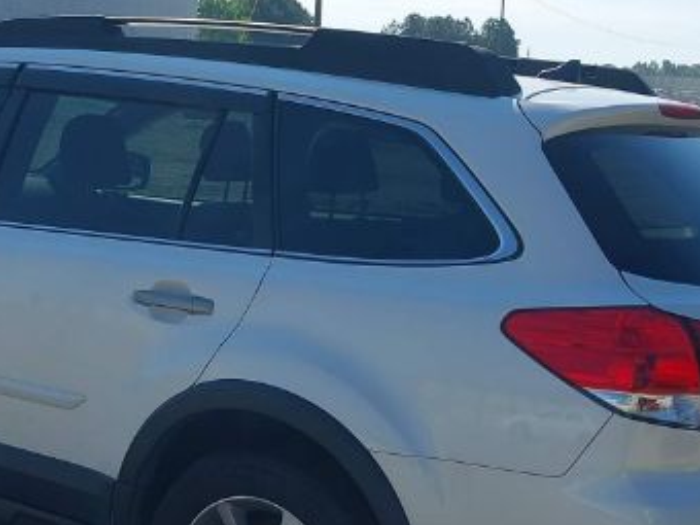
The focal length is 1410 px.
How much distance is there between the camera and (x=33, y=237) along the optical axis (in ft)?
13.7

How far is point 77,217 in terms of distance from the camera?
4.18 meters

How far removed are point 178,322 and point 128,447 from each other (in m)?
0.40

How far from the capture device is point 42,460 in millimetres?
4107

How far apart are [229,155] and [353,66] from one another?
16.7 inches

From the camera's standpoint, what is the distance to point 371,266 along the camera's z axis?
11.8 ft

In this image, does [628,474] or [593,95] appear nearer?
[628,474]

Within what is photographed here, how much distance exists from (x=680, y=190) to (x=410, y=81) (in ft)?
2.56

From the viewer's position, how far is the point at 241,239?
3844 mm

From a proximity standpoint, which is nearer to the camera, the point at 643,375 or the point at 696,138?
the point at 643,375

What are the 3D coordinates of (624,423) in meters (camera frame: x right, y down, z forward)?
(0.63, 0.37, 3.24)

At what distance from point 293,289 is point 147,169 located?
0.78 meters

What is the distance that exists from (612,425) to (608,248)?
456 mm

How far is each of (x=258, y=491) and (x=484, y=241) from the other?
0.88m

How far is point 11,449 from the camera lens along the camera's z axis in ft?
13.7

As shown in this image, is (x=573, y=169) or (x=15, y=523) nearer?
(x=573, y=169)

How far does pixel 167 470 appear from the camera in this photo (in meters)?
3.93

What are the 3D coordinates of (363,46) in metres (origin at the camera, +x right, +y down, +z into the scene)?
(0.03, -0.60, 3.98)

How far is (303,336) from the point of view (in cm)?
361

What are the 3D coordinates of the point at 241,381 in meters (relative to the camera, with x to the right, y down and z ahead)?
(-0.28, 0.31, 3.66)

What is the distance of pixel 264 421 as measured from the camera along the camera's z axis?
3726 mm
